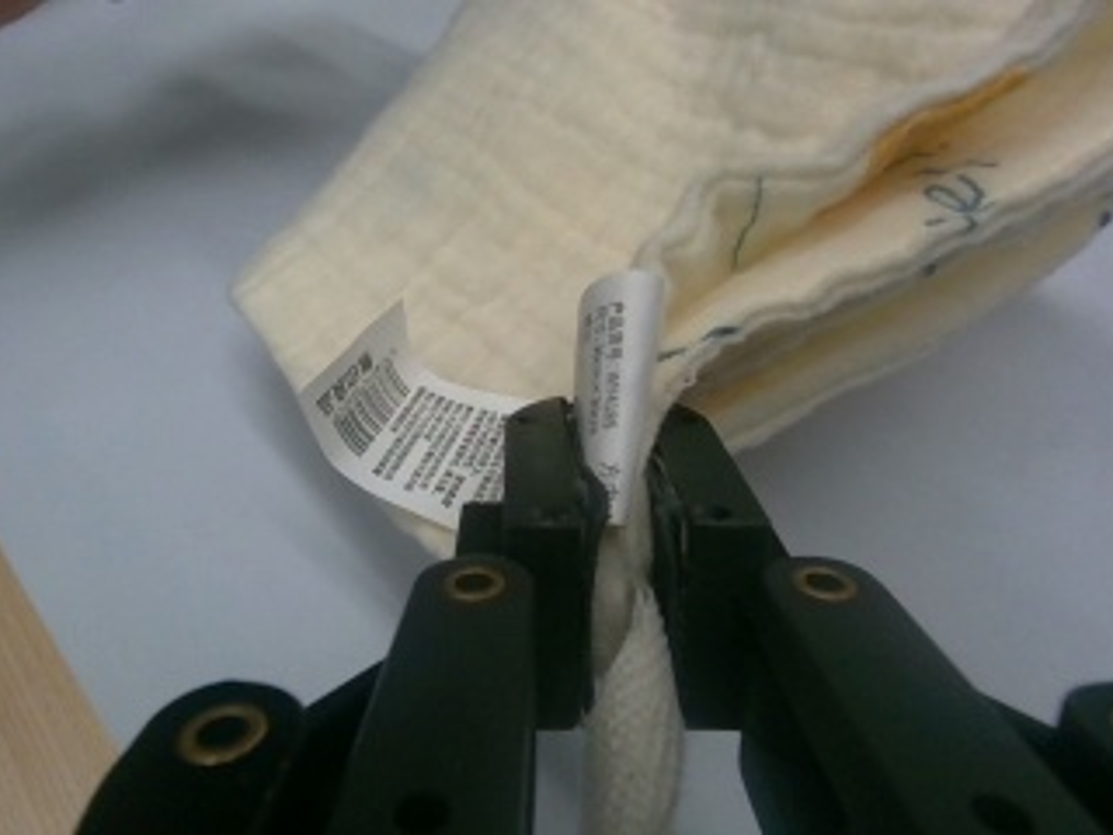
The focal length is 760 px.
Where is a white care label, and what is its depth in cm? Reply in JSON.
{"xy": [627, 349], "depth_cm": 9.4}
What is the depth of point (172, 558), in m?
0.174
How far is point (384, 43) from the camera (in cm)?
25.2
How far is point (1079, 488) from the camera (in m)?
0.147
